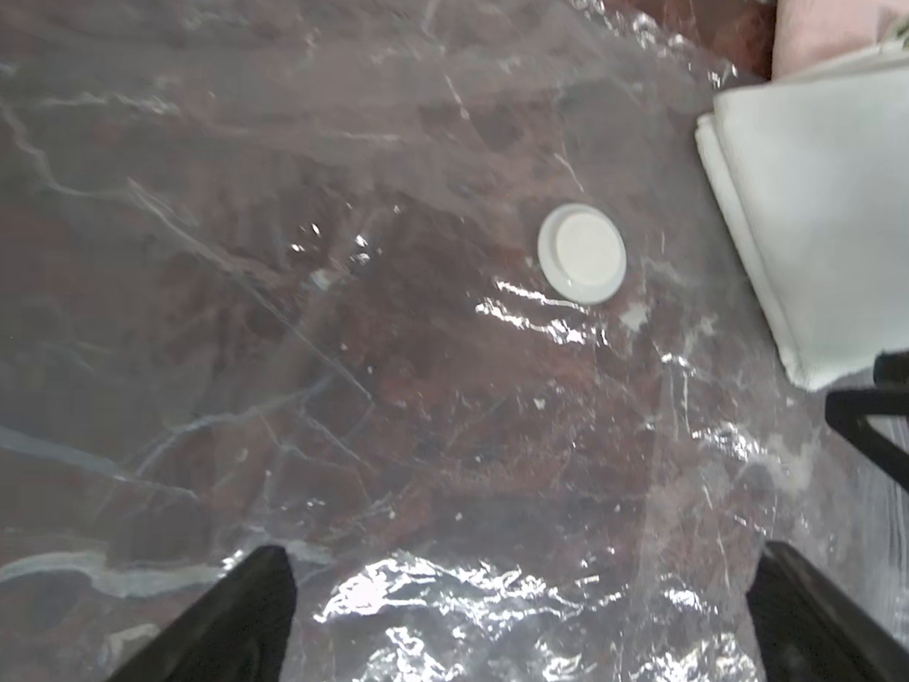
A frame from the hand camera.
Seen from the wrist camera, the small white round valve near (581, 245) is offset from the fingertips by 1.3 in to the right.
In the gripper's forward direction, the gap from the tips to the small white round valve near (581, 245) measures 7.6 in.
